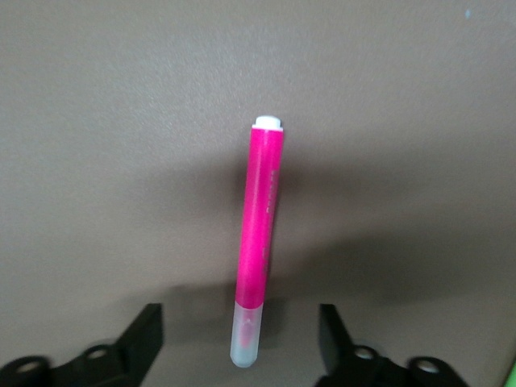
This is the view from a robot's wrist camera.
What is the true length of the pink marker, not its size in pixels?
It comes to about 134 mm.

Quick check: width of the pink marker?
roughly 14 mm

